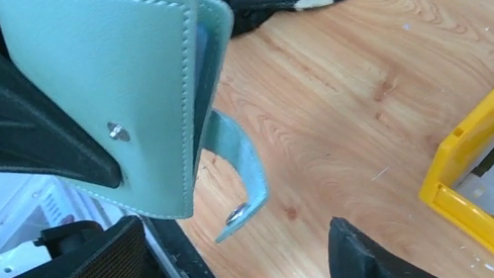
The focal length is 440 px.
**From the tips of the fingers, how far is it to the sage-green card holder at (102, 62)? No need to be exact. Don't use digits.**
Three inches

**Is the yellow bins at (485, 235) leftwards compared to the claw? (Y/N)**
N

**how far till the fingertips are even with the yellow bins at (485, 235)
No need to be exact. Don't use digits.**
Four inches

